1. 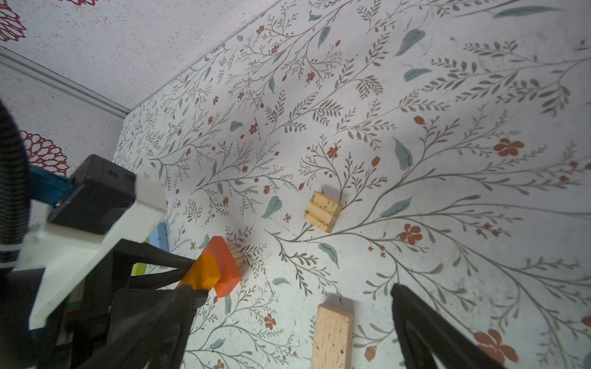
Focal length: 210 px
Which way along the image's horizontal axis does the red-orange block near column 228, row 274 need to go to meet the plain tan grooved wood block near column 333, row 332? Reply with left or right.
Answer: right
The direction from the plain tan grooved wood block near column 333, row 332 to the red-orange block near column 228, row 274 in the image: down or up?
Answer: up
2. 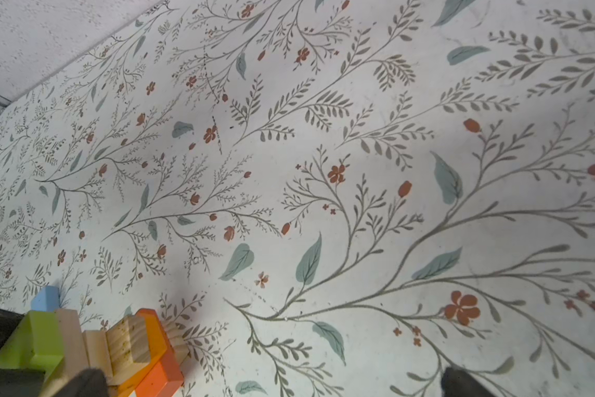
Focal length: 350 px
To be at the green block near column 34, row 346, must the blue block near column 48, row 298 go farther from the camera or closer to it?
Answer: closer
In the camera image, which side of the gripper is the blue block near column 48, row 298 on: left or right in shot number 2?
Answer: left
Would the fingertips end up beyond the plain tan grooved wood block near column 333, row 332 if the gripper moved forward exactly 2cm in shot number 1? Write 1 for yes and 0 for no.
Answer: 0
